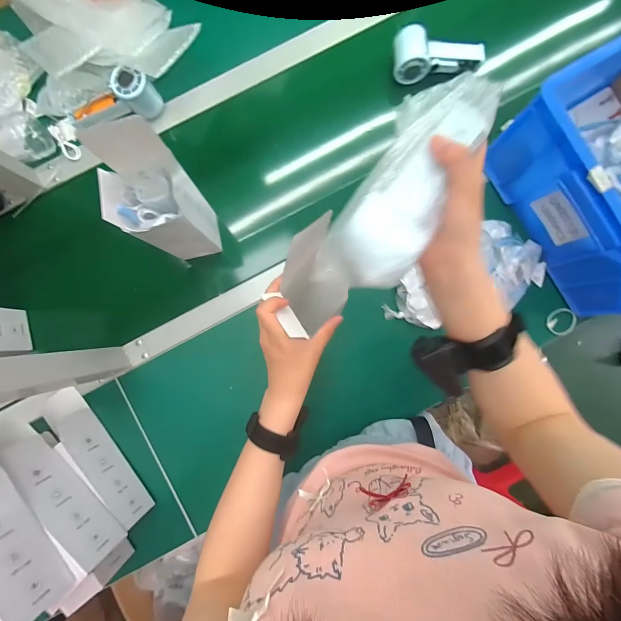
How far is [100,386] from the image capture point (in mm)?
517

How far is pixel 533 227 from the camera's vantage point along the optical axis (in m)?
0.517

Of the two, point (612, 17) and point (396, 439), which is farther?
point (612, 17)

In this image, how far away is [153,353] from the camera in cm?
52.9

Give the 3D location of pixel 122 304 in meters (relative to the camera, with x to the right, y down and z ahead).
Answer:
(-0.429, -0.014, 0.704)

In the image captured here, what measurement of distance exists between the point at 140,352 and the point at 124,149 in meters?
0.322

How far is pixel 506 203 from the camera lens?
52.5cm

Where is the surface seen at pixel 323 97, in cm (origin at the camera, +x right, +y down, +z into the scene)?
(3.7, -62.9, 92.0)

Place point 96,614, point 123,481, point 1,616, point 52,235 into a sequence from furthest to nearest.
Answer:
point 96,614 → point 52,235 → point 123,481 → point 1,616

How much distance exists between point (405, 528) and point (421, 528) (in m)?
0.010

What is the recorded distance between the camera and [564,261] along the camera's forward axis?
0.499 meters

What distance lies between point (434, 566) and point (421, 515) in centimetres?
3.7

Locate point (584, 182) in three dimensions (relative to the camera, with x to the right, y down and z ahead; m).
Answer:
(0.345, -0.160, 0.390)

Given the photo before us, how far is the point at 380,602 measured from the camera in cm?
16.3

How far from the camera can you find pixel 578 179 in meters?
0.394

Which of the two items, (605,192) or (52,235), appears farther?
(52,235)

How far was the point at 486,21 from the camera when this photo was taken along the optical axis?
1073 mm

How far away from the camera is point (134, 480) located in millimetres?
489

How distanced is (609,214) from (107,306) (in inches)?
34.39

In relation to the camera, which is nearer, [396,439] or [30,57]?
[396,439]

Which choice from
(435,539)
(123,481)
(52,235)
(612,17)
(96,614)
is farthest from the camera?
(96,614)

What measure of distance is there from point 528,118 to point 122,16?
0.661 meters

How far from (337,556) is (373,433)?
0.277 m
